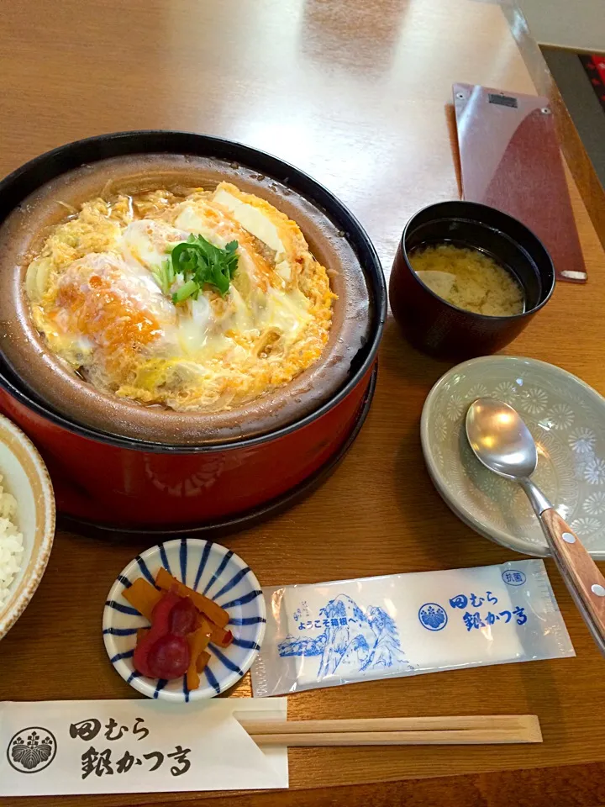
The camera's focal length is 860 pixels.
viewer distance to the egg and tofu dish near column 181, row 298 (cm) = 50
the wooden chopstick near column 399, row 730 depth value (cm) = 47
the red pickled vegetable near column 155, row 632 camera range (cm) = 45
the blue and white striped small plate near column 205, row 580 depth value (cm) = 49
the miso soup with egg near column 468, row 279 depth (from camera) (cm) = 63
